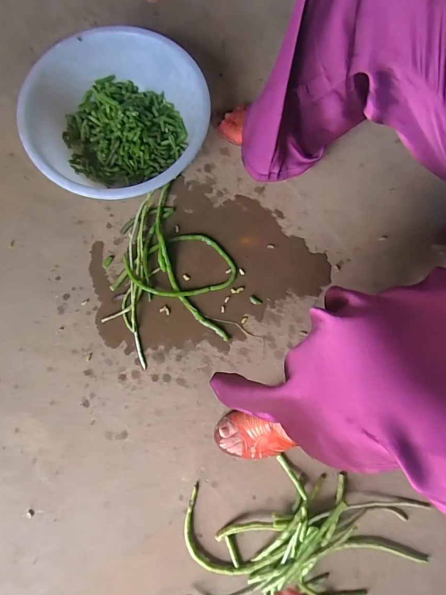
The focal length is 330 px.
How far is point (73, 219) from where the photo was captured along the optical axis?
2.245ft

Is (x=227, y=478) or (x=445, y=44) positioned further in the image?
(x=227, y=478)

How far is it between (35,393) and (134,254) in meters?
0.321

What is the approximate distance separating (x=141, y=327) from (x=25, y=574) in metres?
0.463

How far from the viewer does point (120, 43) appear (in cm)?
66.6

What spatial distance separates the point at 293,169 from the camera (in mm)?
623

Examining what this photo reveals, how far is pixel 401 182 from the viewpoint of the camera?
698 millimetres

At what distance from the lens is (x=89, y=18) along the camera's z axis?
796mm

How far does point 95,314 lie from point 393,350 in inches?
22.42

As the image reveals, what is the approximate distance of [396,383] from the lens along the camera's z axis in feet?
0.579

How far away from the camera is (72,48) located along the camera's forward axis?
65.2 cm

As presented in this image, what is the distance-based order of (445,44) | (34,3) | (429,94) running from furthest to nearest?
(34,3) > (429,94) > (445,44)

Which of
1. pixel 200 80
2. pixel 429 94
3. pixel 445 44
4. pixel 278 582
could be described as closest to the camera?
pixel 445 44

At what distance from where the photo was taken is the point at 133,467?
1.911 feet

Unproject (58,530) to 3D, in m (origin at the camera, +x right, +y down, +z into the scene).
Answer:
(-0.287, 0.406, 0.559)

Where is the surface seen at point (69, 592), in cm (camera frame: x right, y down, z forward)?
(-25.9, 49.9, 54.0)

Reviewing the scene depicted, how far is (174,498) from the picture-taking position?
0.572 m

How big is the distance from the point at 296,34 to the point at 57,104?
0.519 m

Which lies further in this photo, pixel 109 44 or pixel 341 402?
pixel 109 44

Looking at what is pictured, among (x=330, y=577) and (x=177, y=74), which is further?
(x=177, y=74)

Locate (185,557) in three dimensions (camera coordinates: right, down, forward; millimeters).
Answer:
(-64, 447, 550)

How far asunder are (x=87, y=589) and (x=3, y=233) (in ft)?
2.232

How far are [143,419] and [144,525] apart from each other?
0.586 ft
